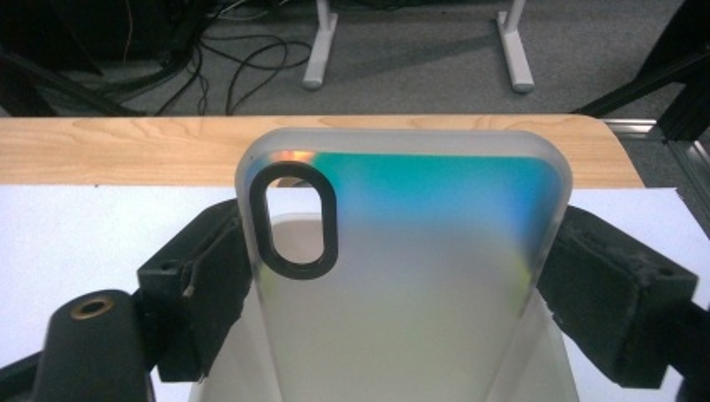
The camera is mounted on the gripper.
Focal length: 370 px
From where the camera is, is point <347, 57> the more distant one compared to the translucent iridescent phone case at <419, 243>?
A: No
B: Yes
B
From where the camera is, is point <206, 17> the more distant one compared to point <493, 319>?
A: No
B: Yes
B
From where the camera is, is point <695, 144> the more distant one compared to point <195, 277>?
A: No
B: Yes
B
